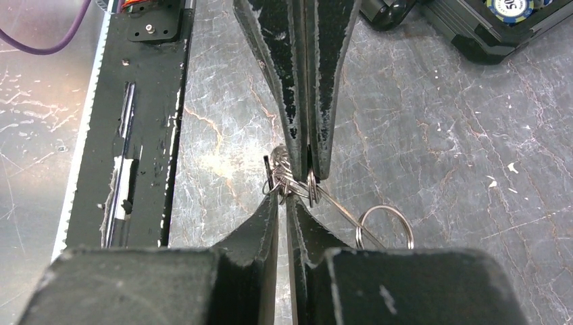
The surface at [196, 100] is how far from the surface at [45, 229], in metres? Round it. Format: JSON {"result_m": 0.23}
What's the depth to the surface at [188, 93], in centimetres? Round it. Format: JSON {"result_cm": 35}
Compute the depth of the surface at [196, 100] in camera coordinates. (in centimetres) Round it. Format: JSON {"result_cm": 35}
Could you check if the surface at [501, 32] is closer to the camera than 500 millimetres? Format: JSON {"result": true}
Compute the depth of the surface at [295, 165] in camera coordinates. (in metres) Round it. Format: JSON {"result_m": 0.10}
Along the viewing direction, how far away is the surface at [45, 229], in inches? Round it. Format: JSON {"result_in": 13}
